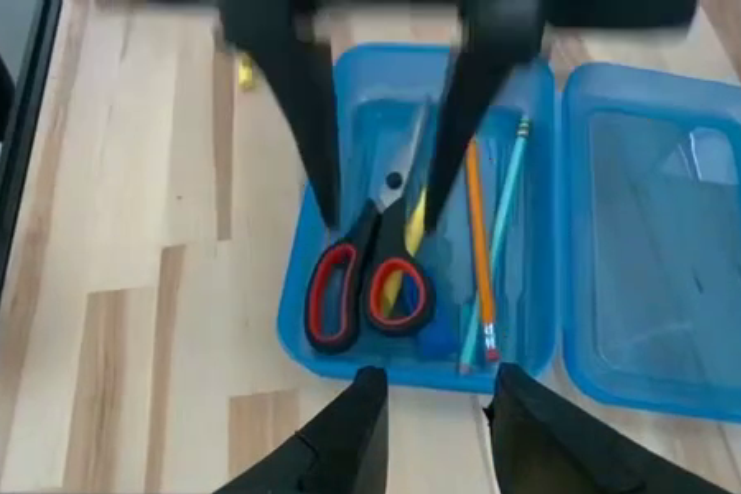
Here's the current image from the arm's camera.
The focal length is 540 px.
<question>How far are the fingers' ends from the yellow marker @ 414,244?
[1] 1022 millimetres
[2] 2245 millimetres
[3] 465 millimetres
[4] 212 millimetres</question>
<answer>[4]</answer>
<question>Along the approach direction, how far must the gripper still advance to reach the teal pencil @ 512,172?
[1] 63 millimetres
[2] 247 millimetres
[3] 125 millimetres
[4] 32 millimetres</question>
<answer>[2]</answer>
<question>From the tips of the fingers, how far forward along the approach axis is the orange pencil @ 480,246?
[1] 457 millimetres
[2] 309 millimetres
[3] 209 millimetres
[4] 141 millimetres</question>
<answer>[3]</answer>
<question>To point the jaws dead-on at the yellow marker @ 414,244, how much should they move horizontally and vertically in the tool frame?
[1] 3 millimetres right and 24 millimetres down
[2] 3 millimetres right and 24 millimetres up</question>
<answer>[1]</answer>
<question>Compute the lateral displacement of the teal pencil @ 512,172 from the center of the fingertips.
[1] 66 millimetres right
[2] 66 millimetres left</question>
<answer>[1]</answer>
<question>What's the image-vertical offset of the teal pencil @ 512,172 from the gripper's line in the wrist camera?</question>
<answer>13 millimetres up.</answer>
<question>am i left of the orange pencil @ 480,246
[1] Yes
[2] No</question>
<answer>[1]</answer>
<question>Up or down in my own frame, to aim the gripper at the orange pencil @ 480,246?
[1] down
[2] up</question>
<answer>[1]</answer>
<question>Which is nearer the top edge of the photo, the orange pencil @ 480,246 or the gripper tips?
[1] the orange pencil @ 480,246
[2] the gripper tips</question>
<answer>[1]</answer>
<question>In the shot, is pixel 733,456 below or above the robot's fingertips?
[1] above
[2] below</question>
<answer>[2]</answer>
